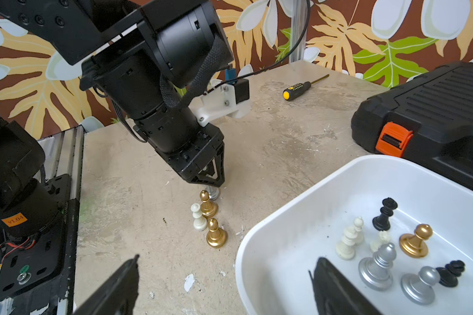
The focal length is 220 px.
Question: Are my fingertips within 30 centimetres of the white storage box at column 275, row 311? Reply YES or NO.
Answer: YES

Question: What is the fingertip distance to the gold pawn at column 216, row 235? Use cm.
Answer: Around 18.4 centimetres

Question: Left or right: which way must the jaws travel to line up with the silver pawn at column 373, row 267?
Answer: Right

Question: what depth is the silver pawn at column 373, row 267 at
Use cm.
Answer: Around 21.4 centimetres

